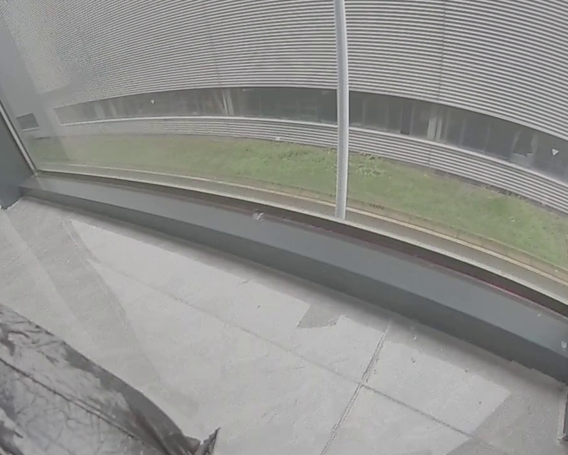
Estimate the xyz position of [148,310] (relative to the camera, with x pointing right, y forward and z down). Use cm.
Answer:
(-20.7, 47.0, 12.2)

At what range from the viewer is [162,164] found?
644mm

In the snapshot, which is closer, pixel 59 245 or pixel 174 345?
pixel 174 345

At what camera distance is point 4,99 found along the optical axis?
77.2cm

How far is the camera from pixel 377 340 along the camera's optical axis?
0.414 metres

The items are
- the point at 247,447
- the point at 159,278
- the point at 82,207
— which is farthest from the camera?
the point at 82,207

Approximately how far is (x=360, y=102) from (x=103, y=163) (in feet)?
1.957

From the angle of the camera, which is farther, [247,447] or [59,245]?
[59,245]

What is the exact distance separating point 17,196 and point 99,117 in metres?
0.549

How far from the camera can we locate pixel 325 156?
1.565ft

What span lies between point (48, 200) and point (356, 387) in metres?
0.936

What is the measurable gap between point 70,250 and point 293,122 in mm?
523

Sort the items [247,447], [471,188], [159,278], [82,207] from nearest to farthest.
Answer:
[247,447] < [471,188] < [159,278] < [82,207]

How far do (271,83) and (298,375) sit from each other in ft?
1.229

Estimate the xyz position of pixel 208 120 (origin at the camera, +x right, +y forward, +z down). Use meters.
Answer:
(-0.113, 0.532, -0.173)

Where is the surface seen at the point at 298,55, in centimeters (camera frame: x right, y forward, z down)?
(2.5, 41.3, -21.1)

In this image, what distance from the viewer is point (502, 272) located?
0.421m

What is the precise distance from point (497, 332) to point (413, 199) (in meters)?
0.193

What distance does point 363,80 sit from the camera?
1.300ft

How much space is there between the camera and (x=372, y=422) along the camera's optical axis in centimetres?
32.6

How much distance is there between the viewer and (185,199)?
2.088 feet

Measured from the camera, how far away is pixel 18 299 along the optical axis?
0.513 metres
